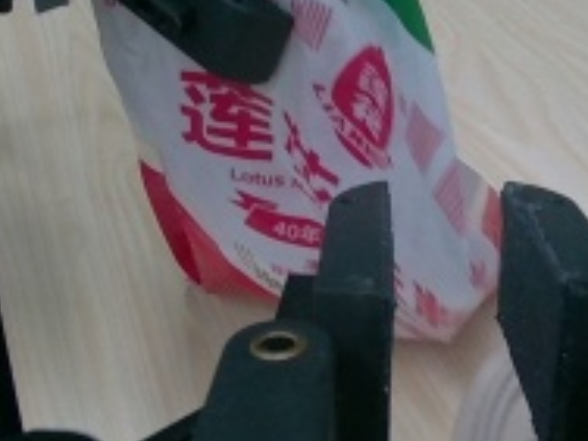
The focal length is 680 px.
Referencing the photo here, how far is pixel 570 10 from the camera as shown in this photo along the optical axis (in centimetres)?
35.6

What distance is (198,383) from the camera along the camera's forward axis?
26.2 cm

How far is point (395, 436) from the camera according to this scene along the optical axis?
232 mm

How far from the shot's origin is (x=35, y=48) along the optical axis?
0.43 meters

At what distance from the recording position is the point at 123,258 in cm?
30.8

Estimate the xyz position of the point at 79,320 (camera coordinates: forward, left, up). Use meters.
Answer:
(0.291, 0.085, -0.040)

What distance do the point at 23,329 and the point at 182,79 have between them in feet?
0.54

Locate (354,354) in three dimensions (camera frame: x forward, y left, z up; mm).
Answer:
(75, -7, -15)

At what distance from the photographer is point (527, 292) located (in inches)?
3.41

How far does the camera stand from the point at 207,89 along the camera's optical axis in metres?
0.18

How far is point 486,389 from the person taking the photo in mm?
140

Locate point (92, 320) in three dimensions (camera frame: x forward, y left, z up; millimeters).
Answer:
(290, 80, -40)

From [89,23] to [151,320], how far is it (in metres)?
0.23

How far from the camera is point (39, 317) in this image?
0.973 feet

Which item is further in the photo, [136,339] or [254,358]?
[136,339]

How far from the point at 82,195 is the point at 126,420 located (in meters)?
0.12

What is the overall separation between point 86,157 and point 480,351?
21.9 centimetres

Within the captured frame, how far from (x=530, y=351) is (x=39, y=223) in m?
0.29

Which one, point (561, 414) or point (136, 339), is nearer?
point (561, 414)

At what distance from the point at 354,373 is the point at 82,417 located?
0.698 feet
